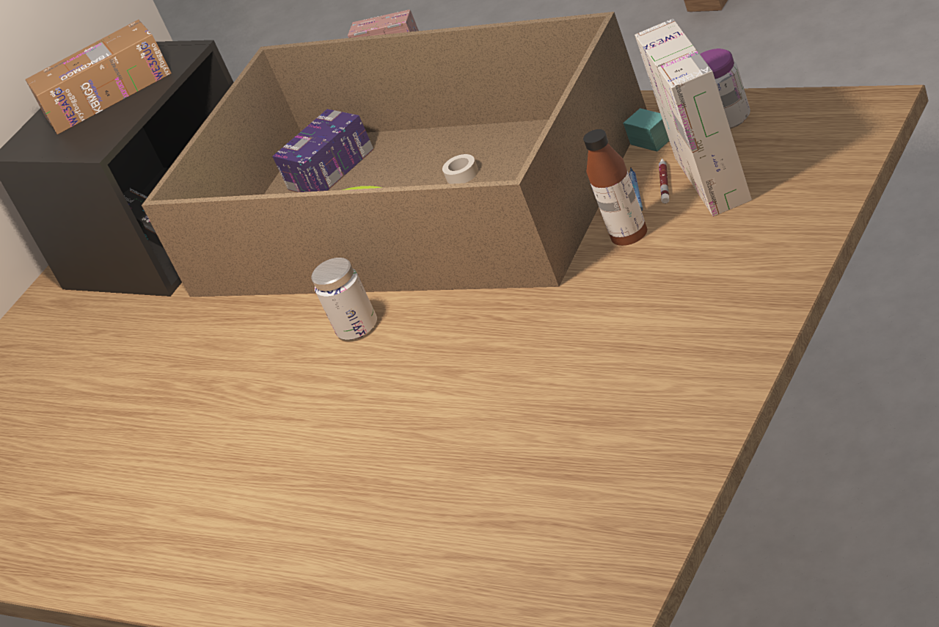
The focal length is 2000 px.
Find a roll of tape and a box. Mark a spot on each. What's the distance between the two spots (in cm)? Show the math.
Roll of tape: pixel (460, 169), depth: about 294.3 cm
Box: pixel (98, 76), depth: about 290.4 cm
Difference in the image plane: about 54.2 cm
Depth difference = 294.3 - 290.4 = 3.9 cm
Straight-line distance = sqrt(difference in the image plane^2 + depth difference^2) = sqrt(54.2^2 + 3.9^2) = 54.3 cm
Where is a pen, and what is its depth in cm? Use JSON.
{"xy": [664, 181], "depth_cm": 272.8}
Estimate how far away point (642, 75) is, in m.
4.217
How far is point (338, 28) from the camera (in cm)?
486.5
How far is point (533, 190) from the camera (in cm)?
257.6
